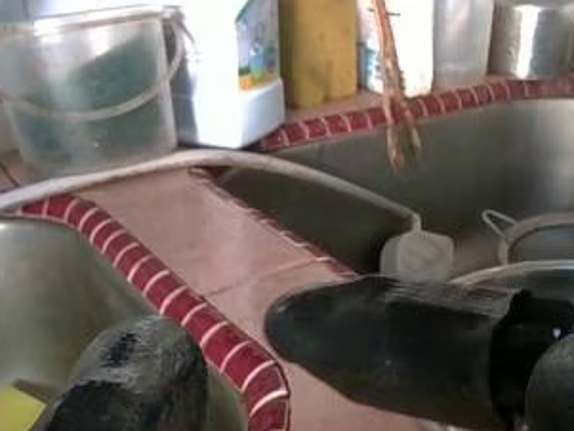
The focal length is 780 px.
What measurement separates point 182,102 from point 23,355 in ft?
0.65

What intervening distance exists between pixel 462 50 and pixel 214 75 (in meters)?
0.26

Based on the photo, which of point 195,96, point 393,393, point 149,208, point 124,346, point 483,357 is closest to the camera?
point 124,346

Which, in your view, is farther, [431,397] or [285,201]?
[285,201]

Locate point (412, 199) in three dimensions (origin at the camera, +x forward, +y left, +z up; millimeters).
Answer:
(655, -108, 13)

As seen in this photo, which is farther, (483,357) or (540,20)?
(540,20)

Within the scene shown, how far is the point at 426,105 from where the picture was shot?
654mm

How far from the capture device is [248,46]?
1.729ft

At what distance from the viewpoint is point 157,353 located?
0.09m

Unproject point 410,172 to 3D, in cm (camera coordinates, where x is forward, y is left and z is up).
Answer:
(64.8, -10.5, 3.5)

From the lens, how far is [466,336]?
14.4 centimetres

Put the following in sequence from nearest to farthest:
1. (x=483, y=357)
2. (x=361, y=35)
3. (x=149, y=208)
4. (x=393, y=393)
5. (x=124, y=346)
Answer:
(x=124, y=346) → (x=483, y=357) → (x=393, y=393) → (x=149, y=208) → (x=361, y=35)

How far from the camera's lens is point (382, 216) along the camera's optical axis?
63.4 centimetres

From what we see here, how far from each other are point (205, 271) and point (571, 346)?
0.28 metres

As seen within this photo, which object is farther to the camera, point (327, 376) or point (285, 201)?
point (285, 201)

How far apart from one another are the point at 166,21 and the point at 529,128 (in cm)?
35.9

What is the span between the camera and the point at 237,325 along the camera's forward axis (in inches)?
12.71

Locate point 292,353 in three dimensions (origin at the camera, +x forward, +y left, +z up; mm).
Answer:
(184, -2, -33)

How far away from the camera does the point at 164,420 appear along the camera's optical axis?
8.1cm

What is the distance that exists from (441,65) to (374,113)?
0.285 ft

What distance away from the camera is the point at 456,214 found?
2.256 ft

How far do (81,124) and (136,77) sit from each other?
0.147ft

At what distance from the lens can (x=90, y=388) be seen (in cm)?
7.8
